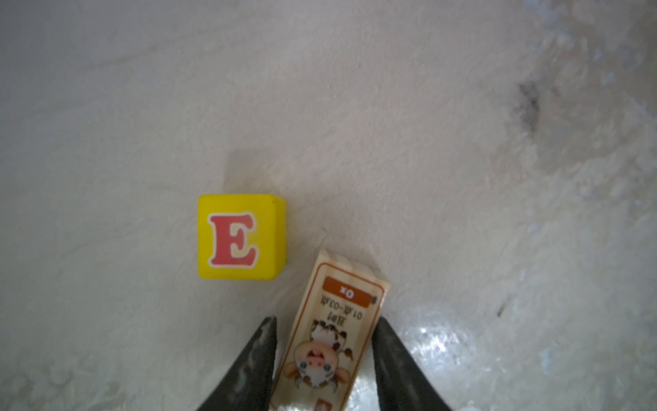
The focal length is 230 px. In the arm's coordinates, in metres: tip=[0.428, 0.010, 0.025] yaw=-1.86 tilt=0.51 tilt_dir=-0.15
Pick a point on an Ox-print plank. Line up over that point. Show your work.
Ox-print plank: pixel (334, 341)
Where the gripper would land: (322, 334)
Gap right in the image ≈ 0.006 m
Gap up in the image ≈ 0.002 m
Image right, in the arm's axes = (cos(yaw), sin(yaw)) = (cos(-1.86), sin(-1.86)) = (-0.285, -0.958)
Image up, in the arm's axes = (-sin(yaw), cos(yaw)) = (0.958, -0.285)
Move = gap right × image right + gap up × image up = 0.006 × (-0.285, -0.958) + 0.002 × (0.958, -0.285) = (0.000, -0.006) m
Goal = tip + move = (0.428, 0.010) + (0.000, -0.006) = (0.428, 0.004) m
Distance to move = √(0.000² + (-0.006)²) = 0.006 m
Lined up already (within 0.02 m)? 0.006 < 0.02, so yes
